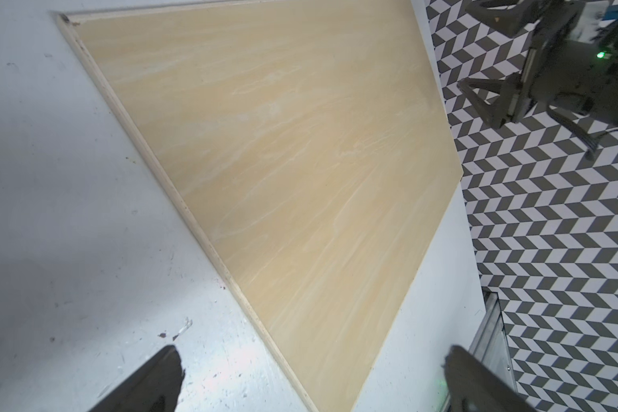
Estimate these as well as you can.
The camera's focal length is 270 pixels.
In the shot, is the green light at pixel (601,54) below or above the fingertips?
above
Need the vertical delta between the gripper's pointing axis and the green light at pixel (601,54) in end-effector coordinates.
up 8.6 cm
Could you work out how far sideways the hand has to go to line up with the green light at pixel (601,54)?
right 28.7 cm
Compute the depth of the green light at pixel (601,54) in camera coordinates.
24.7 cm
